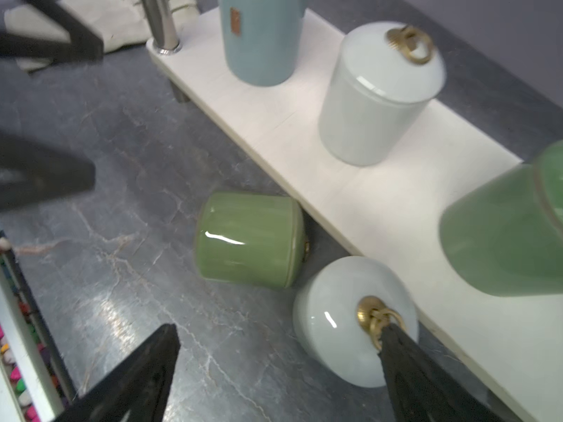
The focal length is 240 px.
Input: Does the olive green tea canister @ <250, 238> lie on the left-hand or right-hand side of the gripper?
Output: Confirmed: left.
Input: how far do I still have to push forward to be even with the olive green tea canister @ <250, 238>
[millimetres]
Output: 79 mm forward.
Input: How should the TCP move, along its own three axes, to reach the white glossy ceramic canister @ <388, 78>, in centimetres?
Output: Move the gripper 7.1 cm to the right, 8.8 cm up and 10.9 cm forward.
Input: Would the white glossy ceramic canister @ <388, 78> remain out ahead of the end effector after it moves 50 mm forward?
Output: yes
